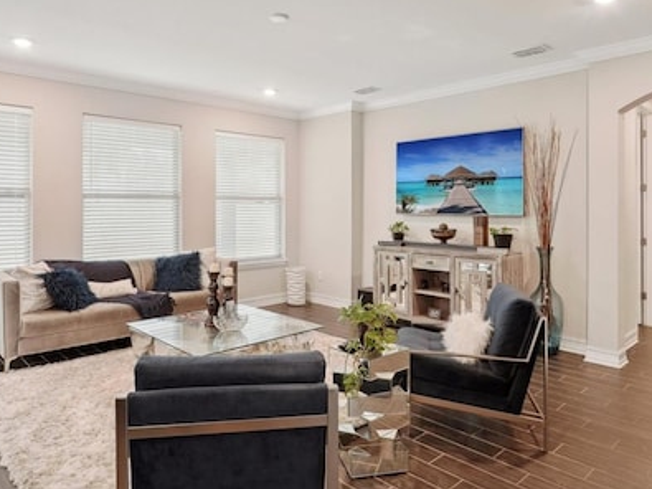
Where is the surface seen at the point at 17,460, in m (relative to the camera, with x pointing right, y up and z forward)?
(-1.69, -1.17, 2.61)

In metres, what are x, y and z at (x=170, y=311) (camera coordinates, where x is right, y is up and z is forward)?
(-1.57, -0.66, 4.82)

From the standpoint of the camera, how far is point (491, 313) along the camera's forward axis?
340 centimetres

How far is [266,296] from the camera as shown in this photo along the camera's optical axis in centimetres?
681

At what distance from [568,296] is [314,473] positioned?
4018mm

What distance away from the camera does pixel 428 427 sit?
3194mm

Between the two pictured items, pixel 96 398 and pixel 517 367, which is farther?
pixel 96 398

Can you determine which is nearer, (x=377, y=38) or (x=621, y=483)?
(x=621, y=483)

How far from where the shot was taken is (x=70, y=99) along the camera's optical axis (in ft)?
15.9

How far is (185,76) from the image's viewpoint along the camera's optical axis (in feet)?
16.6

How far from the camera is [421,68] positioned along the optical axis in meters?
4.94

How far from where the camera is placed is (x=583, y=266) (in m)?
4.87

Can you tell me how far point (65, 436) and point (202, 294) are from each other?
2.34m

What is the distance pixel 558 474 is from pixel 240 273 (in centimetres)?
455

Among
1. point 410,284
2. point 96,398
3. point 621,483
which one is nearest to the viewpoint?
point 621,483

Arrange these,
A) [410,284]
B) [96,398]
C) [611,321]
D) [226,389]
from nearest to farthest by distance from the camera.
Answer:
[226,389]
[96,398]
[611,321]
[410,284]

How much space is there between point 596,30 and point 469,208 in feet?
7.03

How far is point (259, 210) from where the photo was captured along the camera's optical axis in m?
6.78

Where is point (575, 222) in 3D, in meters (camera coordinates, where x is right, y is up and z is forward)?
(2.40, 0.23, 4.89)

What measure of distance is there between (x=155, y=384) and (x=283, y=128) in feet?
18.6

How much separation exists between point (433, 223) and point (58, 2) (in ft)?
14.4

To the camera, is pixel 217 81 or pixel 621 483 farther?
pixel 217 81

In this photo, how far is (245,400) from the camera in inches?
65.5
